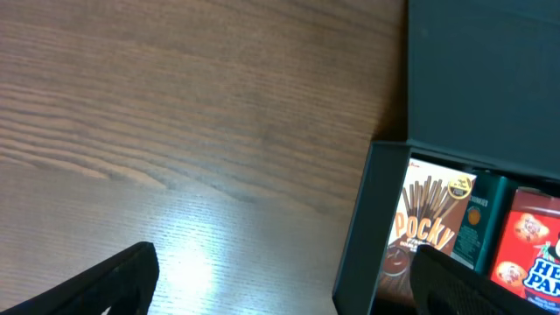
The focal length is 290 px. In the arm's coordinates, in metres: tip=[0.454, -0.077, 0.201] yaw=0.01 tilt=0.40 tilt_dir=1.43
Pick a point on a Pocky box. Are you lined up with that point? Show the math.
Pocky box: at (438, 185)
Where the gripper would land: (268, 176)
Offset right in the picture: about 0.169 m
Offset up in the picture: about -0.004 m
Picture right, in the arm's axes = (cos(yaw), sin(yaw)) = (cos(0.01), sin(0.01)) = (1.000, 0.010)
Picture up, in the arm's axes = (-sin(yaw), cos(yaw)) = (-0.010, 1.000)
Move = offset right * picture right + offset up * picture up = 0.169 * (1.000, 0.010) + (-0.004) * (-0.010, 1.000) = (0.169, -0.002) m
Target = tip + move = (0.454, -0.077) + (0.169, -0.002) = (0.623, -0.079) m
Distance to move = sqrt(0.169^2 + (-0.002)^2) = 0.169 m
Lined up (within 0.02 m)? 0.169 >= 0.02, so no
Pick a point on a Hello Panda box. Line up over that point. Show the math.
Hello Panda box: at (526, 270)
Where the gripper would land: (268, 176)
Offset right in the picture: about 0.212 m
Offset up in the picture: about -0.066 m
Picture right, in the arm's axes = (cos(yaw), sin(yaw)) = (cos(0.01), sin(0.01)) = (1.000, 0.010)
Picture up, in the arm's axes = (-sin(yaw), cos(yaw)) = (-0.010, 1.000)
Move = offset right * picture right + offset up * picture up = 0.212 * (1.000, 0.010) + (-0.066) * (-0.010, 1.000) = (0.213, -0.064) m
Target = tip + move = (0.454, -0.077) + (0.213, -0.064) = (0.667, -0.141) m
Distance to move = sqrt(0.213^2 + (-0.064)^2) = 0.222 m
Lined up before moving (within 0.02 m)? 0.222 >= 0.02, so no
